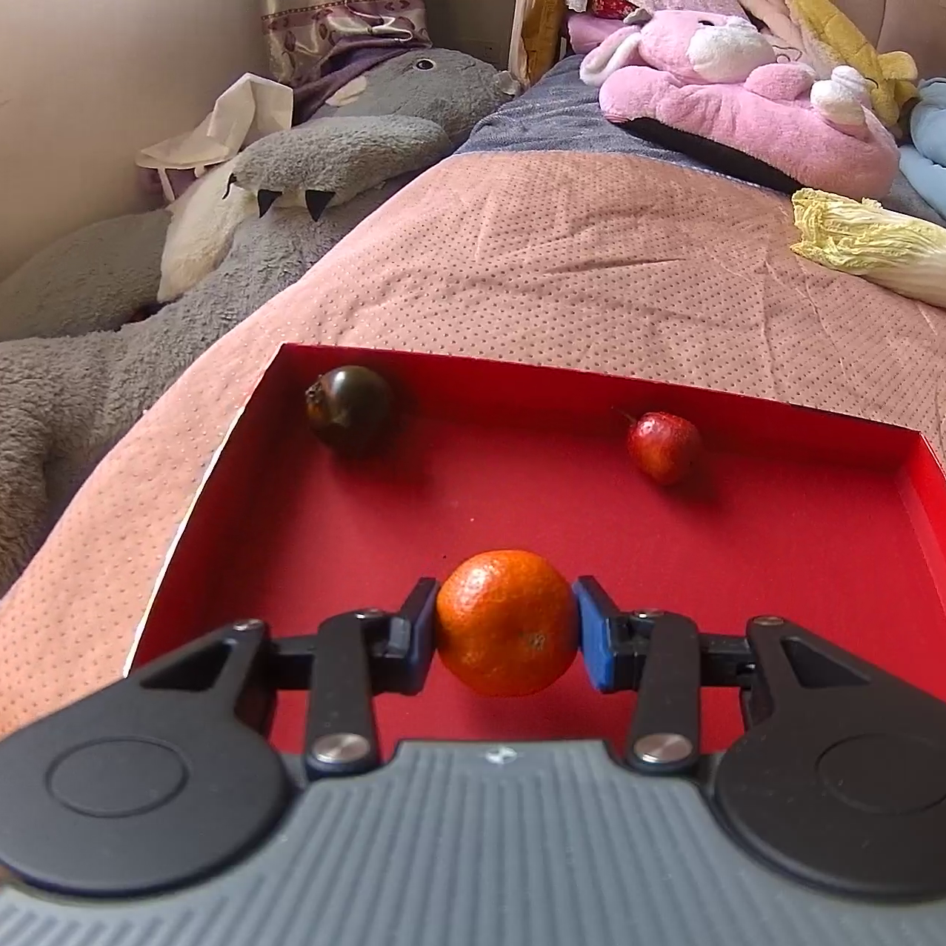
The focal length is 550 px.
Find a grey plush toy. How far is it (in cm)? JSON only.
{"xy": [32, 392], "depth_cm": 44.5}
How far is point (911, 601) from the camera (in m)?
0.205
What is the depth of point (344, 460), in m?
0.228
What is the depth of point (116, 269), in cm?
69.4
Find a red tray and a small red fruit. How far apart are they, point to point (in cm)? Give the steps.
Red tray: pixel (821, 519), depth ≈ 23.2 cm
Small red fruit: pixel (661, 443), depth ≈ 22.2 cm
Gap across the image ≈ 9.5 cm
Depth gap = 23.2 - 22.2 = 1.0 cm
Straight-line distance = sqrt(gap across the image^2 + depth gap^2) = sqrt(9.5^2 + 1.0^2) = 9.6 cm
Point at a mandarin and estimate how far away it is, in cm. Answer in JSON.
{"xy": [504, 607], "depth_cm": 12.8}
